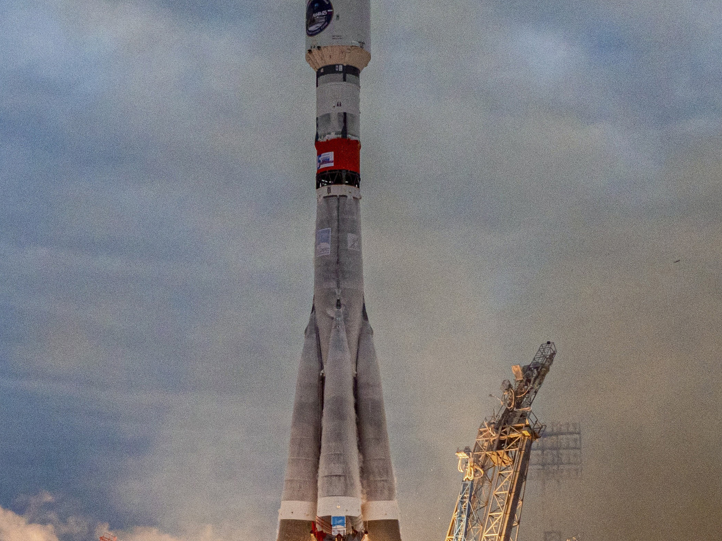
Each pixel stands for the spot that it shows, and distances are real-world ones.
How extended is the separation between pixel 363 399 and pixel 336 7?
1596 centimetres

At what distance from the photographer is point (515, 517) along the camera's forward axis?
4725 cm

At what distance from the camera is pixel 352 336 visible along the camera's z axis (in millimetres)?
46409

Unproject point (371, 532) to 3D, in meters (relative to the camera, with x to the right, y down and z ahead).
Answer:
(0.41, 10.21, 44.84)

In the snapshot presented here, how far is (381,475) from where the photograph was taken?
45.5 meters

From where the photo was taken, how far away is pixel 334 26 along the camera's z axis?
4792cm

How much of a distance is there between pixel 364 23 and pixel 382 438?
16.9 meters

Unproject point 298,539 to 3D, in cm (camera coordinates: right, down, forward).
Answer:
(-240, 1035, 4425)

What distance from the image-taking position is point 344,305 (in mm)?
46698

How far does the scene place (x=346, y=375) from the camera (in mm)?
45381

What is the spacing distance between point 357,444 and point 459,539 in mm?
6159

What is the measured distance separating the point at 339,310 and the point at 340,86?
358 inches

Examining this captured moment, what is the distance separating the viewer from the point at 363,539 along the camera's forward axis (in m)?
41.8

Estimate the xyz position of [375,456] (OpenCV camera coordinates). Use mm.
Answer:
(576, 7369, 45741)

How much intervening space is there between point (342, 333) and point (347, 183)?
20.1ft

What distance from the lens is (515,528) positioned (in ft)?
155

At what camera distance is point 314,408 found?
45.9 m
